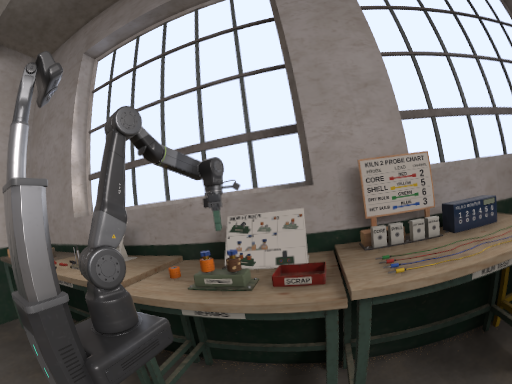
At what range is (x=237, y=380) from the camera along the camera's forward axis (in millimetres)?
1186

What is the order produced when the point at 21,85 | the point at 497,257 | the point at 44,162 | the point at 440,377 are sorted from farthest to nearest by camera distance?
the point at 44,162
the point at 440,377
the point at 497,257
the point at 21,85

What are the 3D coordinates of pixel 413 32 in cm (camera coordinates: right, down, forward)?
(128.5, -130.2, 130.6)

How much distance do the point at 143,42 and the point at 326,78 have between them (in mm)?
1943

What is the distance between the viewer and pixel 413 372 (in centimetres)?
88.5

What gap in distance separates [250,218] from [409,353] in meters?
1.416

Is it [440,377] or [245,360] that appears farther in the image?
[245,360]

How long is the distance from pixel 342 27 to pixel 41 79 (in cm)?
164.4

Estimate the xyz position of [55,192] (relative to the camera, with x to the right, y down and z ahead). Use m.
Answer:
(-2.210, 0.006, 1.939)

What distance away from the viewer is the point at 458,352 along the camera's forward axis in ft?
2.794

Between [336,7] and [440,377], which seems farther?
[336,7]

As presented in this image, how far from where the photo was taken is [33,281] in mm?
295

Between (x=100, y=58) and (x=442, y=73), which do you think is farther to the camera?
(x=100, y=58)

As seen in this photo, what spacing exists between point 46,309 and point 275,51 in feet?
6.340

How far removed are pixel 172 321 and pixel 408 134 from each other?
2.193 m

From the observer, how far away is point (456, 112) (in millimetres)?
1218

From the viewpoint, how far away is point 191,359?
1176mm

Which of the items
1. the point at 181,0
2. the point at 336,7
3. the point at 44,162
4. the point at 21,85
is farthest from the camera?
the point at 44,162

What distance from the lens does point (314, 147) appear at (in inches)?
51.19

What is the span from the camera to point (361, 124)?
123.2 centimetres

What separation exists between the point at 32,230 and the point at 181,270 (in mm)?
965

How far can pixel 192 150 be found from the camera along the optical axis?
5.600ft

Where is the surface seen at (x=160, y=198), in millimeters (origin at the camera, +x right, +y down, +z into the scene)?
(-779, 53, 1817)
